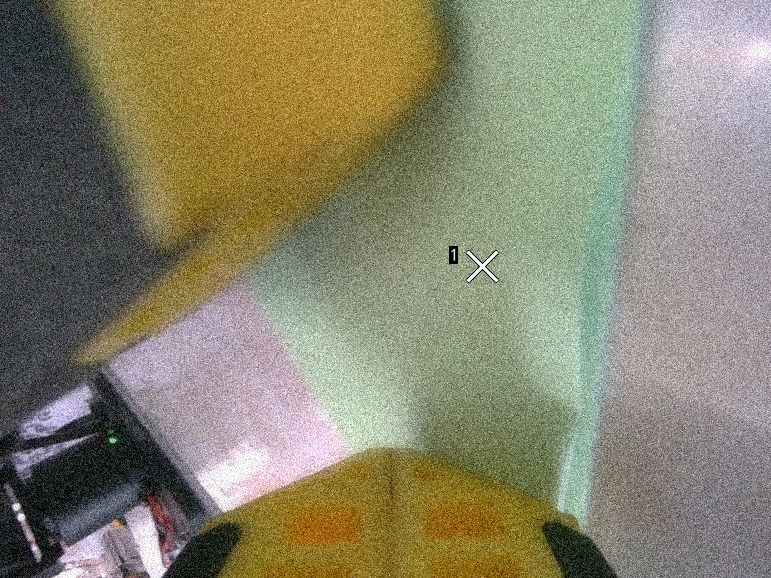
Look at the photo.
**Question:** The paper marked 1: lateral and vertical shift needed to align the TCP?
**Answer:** 14 millimeters right and 45 millimeters up, then it's aligned.

